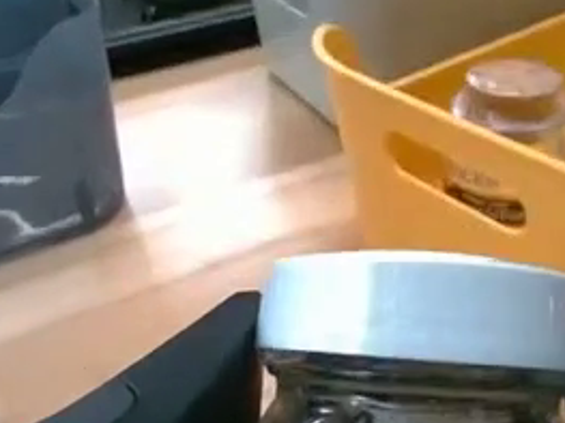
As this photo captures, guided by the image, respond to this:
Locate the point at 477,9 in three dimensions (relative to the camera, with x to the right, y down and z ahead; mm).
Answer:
(84, -87, 293)

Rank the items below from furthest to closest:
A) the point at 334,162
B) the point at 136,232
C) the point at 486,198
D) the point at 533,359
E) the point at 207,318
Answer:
the point at 334,162 > the point at 136,232 > the point at 486,198 > the point at 207,318 > the point at 533,359

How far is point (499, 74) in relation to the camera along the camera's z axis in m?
0.219

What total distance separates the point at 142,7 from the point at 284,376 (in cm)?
325.9

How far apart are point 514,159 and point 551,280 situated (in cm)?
7.0

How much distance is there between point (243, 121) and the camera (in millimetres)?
349

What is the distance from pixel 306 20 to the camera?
12.27 inches

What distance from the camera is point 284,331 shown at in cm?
8.2

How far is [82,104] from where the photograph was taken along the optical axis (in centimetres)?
25.9

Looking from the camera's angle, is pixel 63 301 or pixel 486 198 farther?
pixel 63 301

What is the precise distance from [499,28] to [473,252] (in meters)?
0.162

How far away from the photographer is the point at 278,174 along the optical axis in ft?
0.999

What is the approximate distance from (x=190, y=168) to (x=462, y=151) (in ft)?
0.585

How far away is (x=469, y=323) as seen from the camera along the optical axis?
76mm

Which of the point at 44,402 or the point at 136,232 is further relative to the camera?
the point at 136,232

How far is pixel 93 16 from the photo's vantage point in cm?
24.9

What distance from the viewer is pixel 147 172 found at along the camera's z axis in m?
0.317

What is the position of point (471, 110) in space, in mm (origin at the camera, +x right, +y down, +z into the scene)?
(59, -31, 212)

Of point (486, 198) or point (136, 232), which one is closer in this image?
point (486, 198)

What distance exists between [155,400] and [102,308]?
0.178 meters

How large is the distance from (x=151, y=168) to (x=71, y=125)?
6.3 cm

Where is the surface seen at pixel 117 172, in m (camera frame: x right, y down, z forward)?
(-0.066, -0.016, 0.286)

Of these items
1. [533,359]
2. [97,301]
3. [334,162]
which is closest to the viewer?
[533,359]
